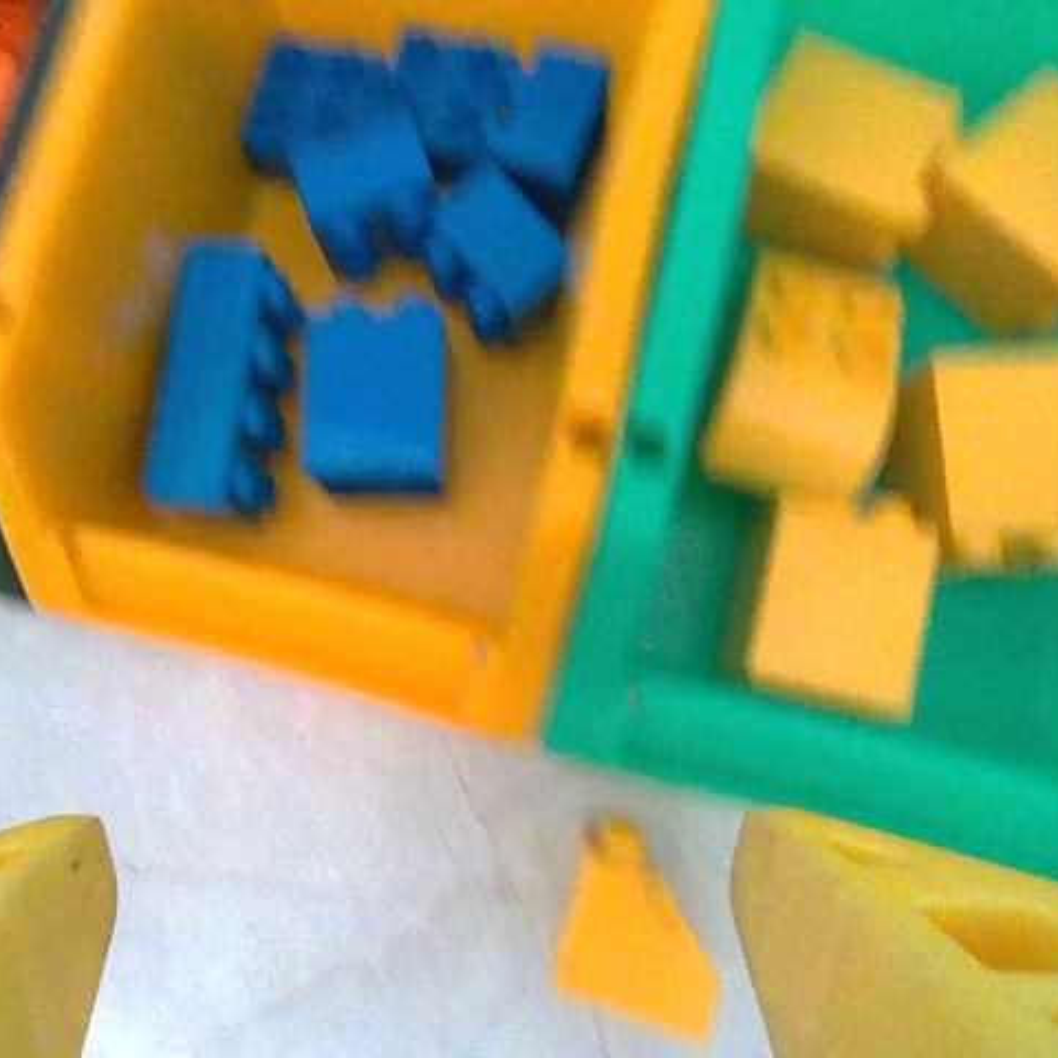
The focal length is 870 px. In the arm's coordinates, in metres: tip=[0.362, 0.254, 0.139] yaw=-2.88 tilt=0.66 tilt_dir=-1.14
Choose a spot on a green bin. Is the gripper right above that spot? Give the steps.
Green bin: at (812, 739)
Where the gripper would land: (486, 767)
Offset right in the image ≈ 0.064 m
Offset up in the image ≈ 0.009 m
Image right, in the arm's axes = (cos(yaw), sin(yaw)) = (cos(-2.88), sin(-2.88)) = (-0.966, -0.259)
Image up, in the arm's axes = (-sin(yaw), cos(yaw)) = (0.259, -0.966)
Move = offset right · image right + offset up · image up = 0.064 · (-0.966, -0.259) + 0.009 · (0.259, -0.966) = (-0.059, -0.025) m
New position = tip + move = (0.362, 0.254) + (-0.059, -0.025) = (0.303, 0.229) m
Length of the move = √((-0.059)² + (-0.025)²) = 0.064 m
Lined up (within 0.02 m)? 0.064 ≥ 0.02, so no
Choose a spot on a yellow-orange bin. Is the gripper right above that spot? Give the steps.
Yellow-orange bin: at (285, 616)
Where the gripper would land: (486, 767)
Offset right in the image ≈ -0.038 m
Offset up in the image ≈ 0.034 m
Image right, in the arm's axes = (cos(yaw), sin(yaw)) = (cos(-2.88), sin(-2.88)) = (-0.966, -0.259)
Image up, in the arm's axes = (-sin(yaw), cos(yaw)) = (0.259, -0.966)
Move = offset right · image right + offset up · image up = -0.038 · (-0.966, -0.259) + 0.034 · (0.259, -0.966) = (0.046, -0.023) m
New position = tip + move = (0.362, 0.254) + (0.046, -0.023) = (0.408, 0.231) m
Length of the move = √(0.046² + (-0.023)²) = 0.051 m
Lined up (within 0.02 m)? 0.051 ≥ 0.02, so no
